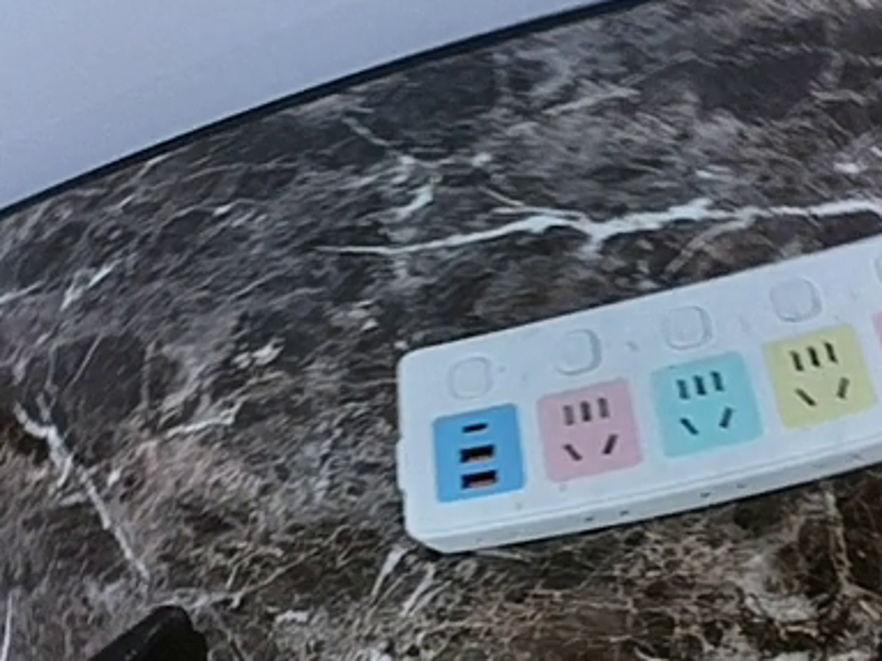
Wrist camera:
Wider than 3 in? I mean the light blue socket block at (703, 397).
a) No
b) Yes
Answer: a) No
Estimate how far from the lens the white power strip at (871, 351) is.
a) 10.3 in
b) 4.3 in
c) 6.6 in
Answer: a) 10.3 in
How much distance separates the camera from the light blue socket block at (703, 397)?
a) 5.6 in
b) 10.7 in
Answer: b) 10.7 in
